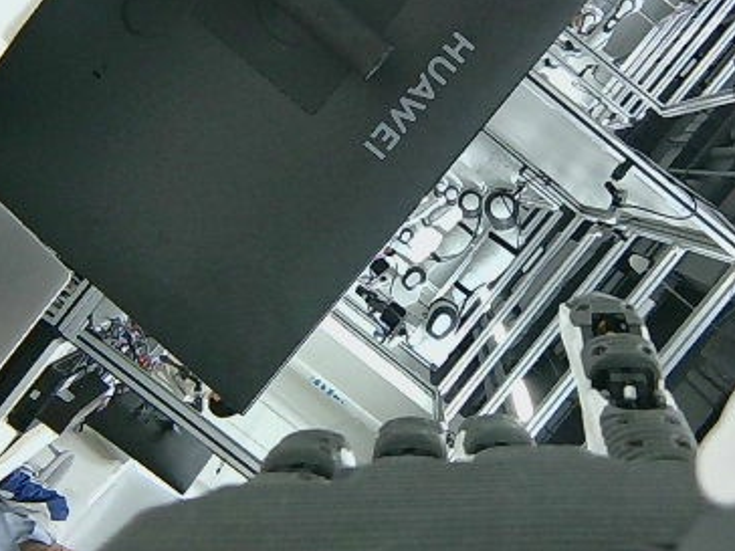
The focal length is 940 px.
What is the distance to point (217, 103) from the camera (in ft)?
2.21

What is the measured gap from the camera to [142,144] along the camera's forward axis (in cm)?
68.8

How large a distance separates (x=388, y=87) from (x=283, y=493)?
0.57m

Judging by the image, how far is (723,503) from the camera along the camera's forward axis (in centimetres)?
8.0

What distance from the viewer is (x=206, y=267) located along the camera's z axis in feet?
2.25

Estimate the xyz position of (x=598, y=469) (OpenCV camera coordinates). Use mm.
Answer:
(25, 21, 103)

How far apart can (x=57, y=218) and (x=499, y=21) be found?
0.35 metres

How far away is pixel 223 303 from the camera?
0.69 metres

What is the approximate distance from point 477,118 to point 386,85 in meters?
0.07

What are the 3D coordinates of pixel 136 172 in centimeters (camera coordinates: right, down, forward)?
(-16.7, -7.5, 69.1)

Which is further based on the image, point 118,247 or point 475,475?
point 118,247

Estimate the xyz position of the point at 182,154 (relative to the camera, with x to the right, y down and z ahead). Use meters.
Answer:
(-0.133, -0.088, 0.682)

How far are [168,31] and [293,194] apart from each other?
0.490 feet

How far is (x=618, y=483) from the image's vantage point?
0.323 feet

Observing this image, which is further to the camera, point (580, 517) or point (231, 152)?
point (231, 152)

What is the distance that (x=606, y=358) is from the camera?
0.622 feet

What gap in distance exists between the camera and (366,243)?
66.3 cm

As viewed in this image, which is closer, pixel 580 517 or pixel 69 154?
pixel 580 517

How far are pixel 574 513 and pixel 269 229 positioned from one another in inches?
23.23

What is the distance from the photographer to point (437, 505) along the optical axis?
98mm
